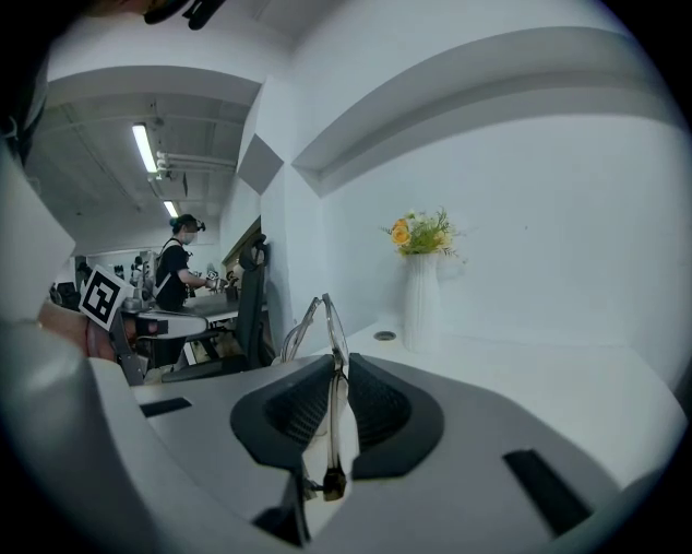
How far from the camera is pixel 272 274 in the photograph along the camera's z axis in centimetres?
84.6

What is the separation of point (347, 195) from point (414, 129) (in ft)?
1.17

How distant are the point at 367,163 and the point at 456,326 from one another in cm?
64.5

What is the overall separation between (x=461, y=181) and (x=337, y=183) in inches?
20.21

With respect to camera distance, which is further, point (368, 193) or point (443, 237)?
point (368, 193)

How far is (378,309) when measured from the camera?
0.61m

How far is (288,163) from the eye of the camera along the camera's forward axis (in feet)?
2.19

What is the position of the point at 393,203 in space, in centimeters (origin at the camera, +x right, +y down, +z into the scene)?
(15.9, -24.5, 51.4)

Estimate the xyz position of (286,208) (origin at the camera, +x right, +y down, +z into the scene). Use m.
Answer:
(-0.264, -0.305, 0.677)

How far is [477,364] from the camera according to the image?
28.8 cm

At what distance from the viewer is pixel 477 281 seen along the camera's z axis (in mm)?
364

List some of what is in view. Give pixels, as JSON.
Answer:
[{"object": "person", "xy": [176, 271]}]

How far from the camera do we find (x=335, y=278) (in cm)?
76.4

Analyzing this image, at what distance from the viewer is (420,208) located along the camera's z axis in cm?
45.2

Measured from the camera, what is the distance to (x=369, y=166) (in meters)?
0.56

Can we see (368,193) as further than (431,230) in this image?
Yes

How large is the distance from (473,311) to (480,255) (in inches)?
5.95

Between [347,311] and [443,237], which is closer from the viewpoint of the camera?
[443,237]
